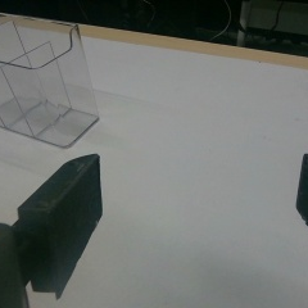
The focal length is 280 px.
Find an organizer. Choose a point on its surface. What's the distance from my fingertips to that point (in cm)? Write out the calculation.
Where the fingertips would meet: at (196, 169), depth ≈ 11.2 cm
Organizer: at (14, 77), depth ≈ 23.2 cm
Ahead = object depth - fingertip depth = 23.2 - 11.2 = 12.0 cm
Right of the fingertips ≈ -14.2 cm
Down from the fingertips ≈ -7.0 cm
Distance = √(ahead² + right² + down²) = √(12.0² + (-14.2)² + (-7.0)²) = 19.9 cm
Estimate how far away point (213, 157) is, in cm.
26.6
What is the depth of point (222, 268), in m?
0.189
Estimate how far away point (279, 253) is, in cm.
19.6
